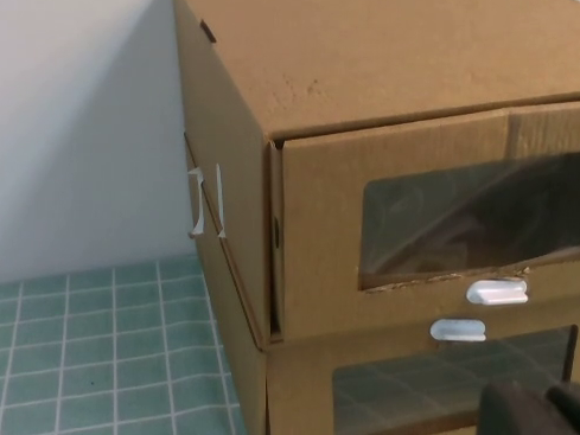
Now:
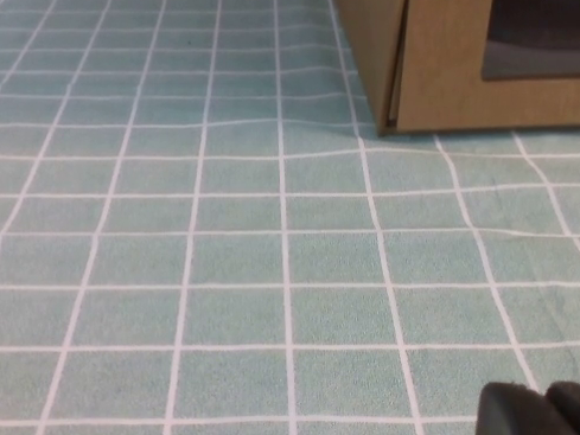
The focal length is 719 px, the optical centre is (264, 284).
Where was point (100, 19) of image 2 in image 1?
[9, 360]
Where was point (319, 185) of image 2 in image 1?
out of view
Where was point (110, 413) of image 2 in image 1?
out of view
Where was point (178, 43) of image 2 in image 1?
[83, 385]
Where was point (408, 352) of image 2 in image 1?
out of view
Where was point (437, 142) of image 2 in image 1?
out of view
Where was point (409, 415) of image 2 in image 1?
out of view
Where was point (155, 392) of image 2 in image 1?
out of view
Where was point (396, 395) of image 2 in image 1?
out of view
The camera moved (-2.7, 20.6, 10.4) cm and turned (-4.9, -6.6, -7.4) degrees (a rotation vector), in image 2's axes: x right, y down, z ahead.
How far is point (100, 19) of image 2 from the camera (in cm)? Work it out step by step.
Same point in image 1: (9, 360)
Lens distortion: small
Corrected for the turn = (9, 360) rotated by (4.9, 6.6, 7.4) degrees = (96, 270)
Disparity in y = 270 - 19 = 251 px
Pixels from centre = 270 - 284 = -14 px
Depth = (focal length * move down - pixels from centre * move ahead) / disparity = (719 * 20.6 - (-14) * 10.4) / 251 = (14811.4 - (-145.6)) / 251 = 14957 / 251 = 59.6 cm
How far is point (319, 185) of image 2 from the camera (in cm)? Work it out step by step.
Same point in image 1: out of view, so can't triangulate
Depth ~ 40.7 cm
